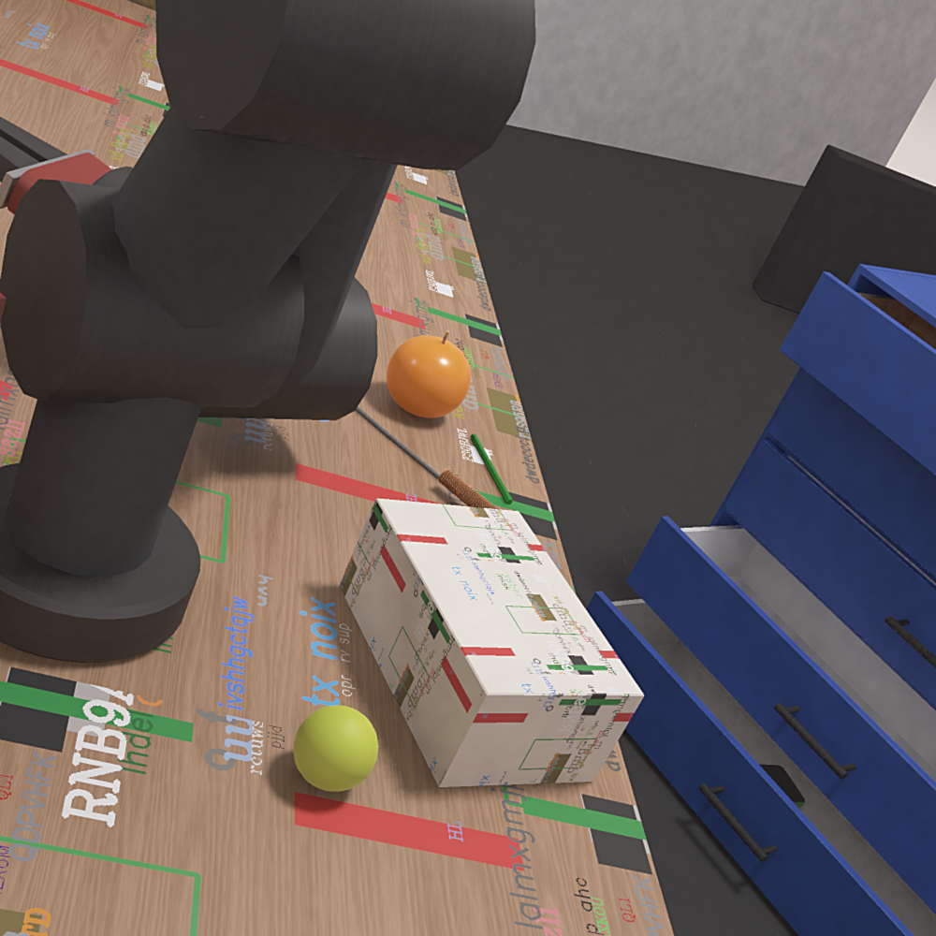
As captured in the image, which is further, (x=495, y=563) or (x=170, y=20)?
(x=495, y=563)

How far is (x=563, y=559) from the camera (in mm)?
915

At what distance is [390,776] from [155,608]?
0.141m

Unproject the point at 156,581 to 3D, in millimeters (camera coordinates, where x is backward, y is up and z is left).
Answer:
(-669, -56, 153)

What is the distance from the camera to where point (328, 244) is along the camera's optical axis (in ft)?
2.003

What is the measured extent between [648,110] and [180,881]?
4443 millimetres

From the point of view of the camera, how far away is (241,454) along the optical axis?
0.868m

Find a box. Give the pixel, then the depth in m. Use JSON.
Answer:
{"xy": [486, 646], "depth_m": 0.679}

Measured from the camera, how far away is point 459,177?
146.46 inches

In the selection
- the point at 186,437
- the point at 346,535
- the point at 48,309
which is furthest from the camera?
the point at 346,535

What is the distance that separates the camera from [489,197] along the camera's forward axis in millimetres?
3678

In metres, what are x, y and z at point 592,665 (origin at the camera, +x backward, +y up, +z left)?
(-0.701, -0.102, -0.064)

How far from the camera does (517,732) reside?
2.212 ft

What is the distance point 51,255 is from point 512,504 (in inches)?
17.43

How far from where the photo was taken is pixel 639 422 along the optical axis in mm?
2779

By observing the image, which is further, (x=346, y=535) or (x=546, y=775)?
(x=346, y=535)

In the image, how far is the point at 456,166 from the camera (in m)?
0.527

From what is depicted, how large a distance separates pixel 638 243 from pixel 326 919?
11.218ft
